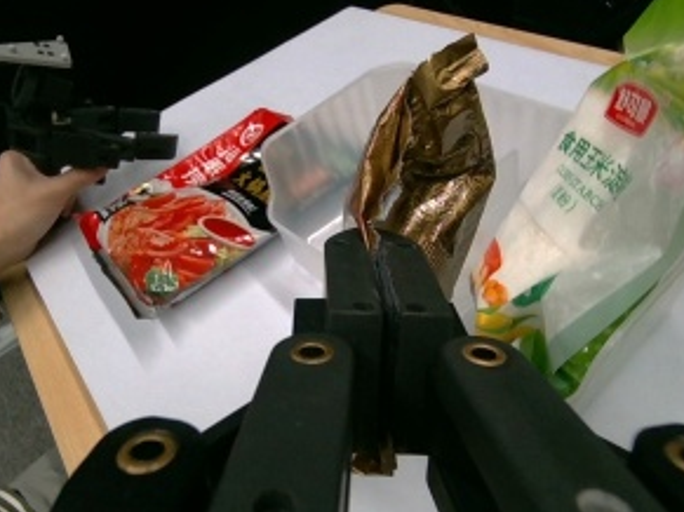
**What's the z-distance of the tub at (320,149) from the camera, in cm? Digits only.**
36.3

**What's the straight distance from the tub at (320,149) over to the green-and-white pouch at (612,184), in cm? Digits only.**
19.8

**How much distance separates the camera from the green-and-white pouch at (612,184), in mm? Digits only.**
221

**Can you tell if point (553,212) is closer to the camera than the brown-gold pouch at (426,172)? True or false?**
false

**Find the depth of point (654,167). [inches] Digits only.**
7.6

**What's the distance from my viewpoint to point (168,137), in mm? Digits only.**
461

